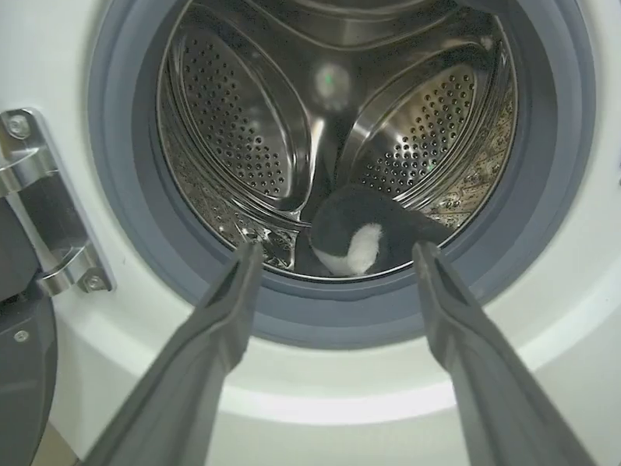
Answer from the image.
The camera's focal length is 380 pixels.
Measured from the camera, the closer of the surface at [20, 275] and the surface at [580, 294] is the surface at [20, 275].
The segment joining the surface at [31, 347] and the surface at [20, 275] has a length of 0.050 m.
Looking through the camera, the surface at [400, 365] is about 0.354 m away.
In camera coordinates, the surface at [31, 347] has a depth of 0.263 m.
